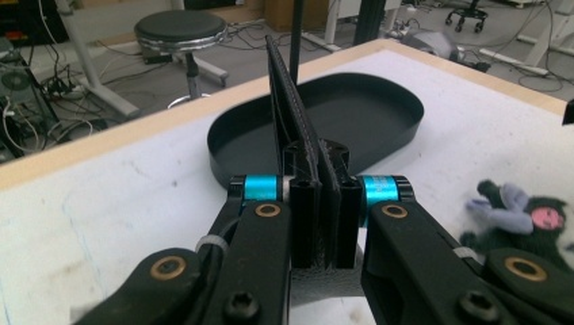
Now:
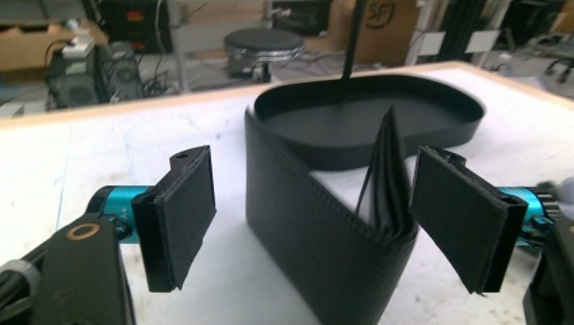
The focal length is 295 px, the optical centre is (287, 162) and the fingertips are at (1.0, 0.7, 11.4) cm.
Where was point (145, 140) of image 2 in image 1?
[90, 207]
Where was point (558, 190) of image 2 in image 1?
[499, 191]
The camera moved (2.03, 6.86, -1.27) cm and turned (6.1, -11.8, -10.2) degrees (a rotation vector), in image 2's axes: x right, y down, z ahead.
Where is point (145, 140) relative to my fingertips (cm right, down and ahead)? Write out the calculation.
Same point in image 1: (90, 207)
Lens distortion: small
Without the rotation = (90, 207) rotated by (-6.1, 11.8, 10.2) degrees = (159, 206)
Disparity in y = 206 - 140 = 66 px
Pixels from centre = 206 - 162 = 44 px
Depth = (focal length * move down - pixels from centre * move ahead) / disparity = (295 * 6.86 - 44 * (-1.27)) / 66 = (2023.7 - (-55.88)) / 66 = 2079.58 / 66 = 31.5 cm
Right of the camera = (x - centre x) * depth / focal length = (145 - 287) * 31.5 / 295 = -15.2 cm
Down from the camera = (y - centre y) * depth / focal length = (140 - 162) * 31.5 / 295 = -2.3 cm
From the fingertips = (right, down, depth) - fingertips = (-15.2, -2.3, 31.5) - (1.0, 0.7, 11.4) = (-16.2, -3.0, 20.1) cm
Between the fingers? no
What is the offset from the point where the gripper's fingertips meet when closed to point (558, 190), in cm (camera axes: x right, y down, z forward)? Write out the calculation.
Same point in image 1: (499, 191)
Lens distortion: small
Without the rotation = (499, 191) rotated by (-6.1, 11.8, 10.2) degrees = (602, 285)
Disparity in y = 285 - 190 = 95 px
Pixels from centre = 285 - 162 = 123 px
Depth = (focal length * move down - pixels from centre * move ahead) / disparity = (295 * 6.86 - 123 * (-1.27)) / 95 = (2023.7 - (-156.21)) / 95 = 2179.91 / 95 = 22.9 cm
Right of the camera ≈ 21.3 cm
Down from the camera ≈ 2.2 cm
From the fingertips = (right, down, depth) - fingertips = (21.3, 2.2, 22.9) - (1.0, 0.7, 11.4) = (20.3, 1.5, 11.5) cm
Between the fingers? no
